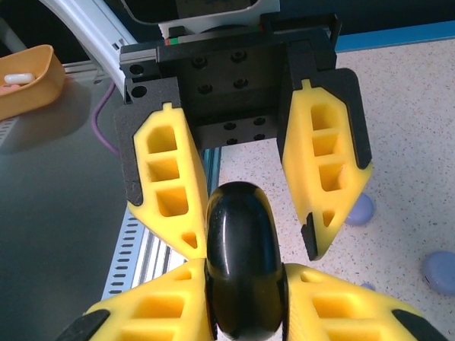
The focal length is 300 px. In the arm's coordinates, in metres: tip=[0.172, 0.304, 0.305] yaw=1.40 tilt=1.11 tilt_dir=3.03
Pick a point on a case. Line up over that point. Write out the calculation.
Case: at (242, 240)
Where the gripper would land: (249, 278)
Gap right in the picture: about 0.002 m
Gap up in the picture: about 0.002 m
Picture right, in the arm's axes = (cos(yaw), sin(yaw)) = (cos(1.40), sin(1.40)) = (0.170, 0.985)
Picture up, in the arm's axes = (-sin(yaw), cos(yaw)) = (-0.985, 0.170)
Move = gap right * picture right + gap up * picture up = 0.002 * (0.170, 0.985) + 0.002 * (-0.985, 0.170) = (-0.002, 0.002) m
Target = tip + move = (0.172, 0.304) + (-0.002, 0.002) = (0.170, 0.306) m
Distance to move = sqrt((-0.002)^2 + 0.002^2) = 0.003 m
Already lined up (within 0.02 m)? 0.003 < 0.02, so yes
